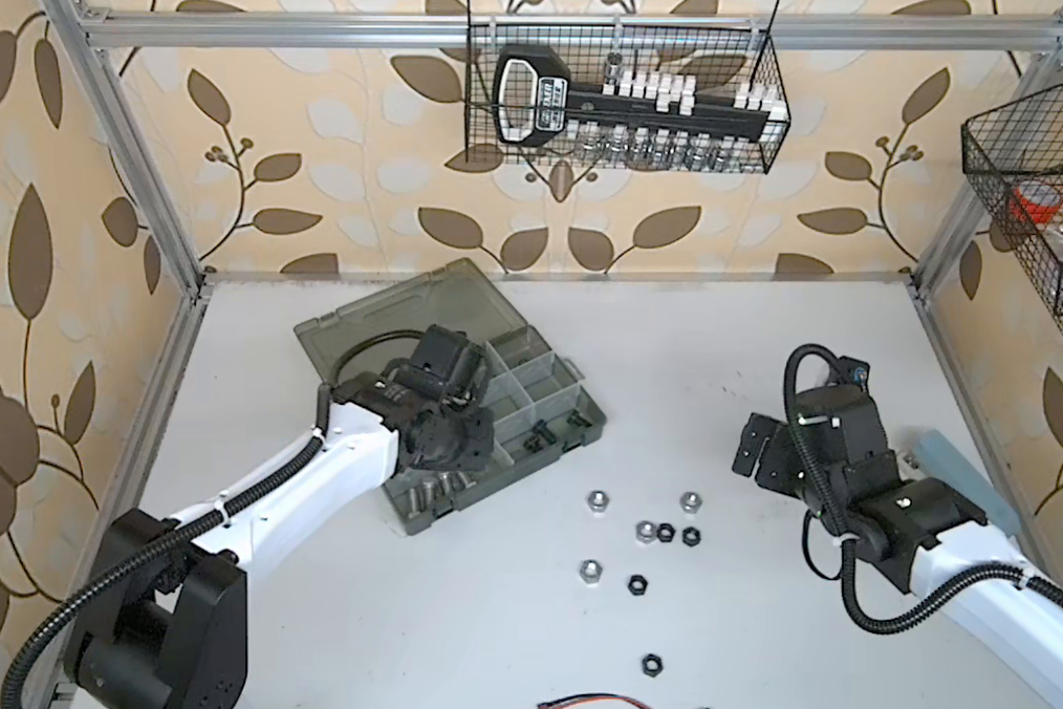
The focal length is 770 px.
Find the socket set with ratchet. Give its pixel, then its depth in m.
(626, 115), 0.854 m
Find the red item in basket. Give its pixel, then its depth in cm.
(1034, 200), 88.9 cm
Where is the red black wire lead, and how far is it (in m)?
(544, 708), 0.822 m
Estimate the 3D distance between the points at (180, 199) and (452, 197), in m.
0.408
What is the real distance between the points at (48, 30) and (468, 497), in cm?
74.9
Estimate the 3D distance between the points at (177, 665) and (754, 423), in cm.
55.6
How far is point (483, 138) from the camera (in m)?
0.921
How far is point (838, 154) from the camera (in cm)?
108.9
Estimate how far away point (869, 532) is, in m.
0.583
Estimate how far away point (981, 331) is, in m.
1.163
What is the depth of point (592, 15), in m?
0.931
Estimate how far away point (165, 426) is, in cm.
107.1
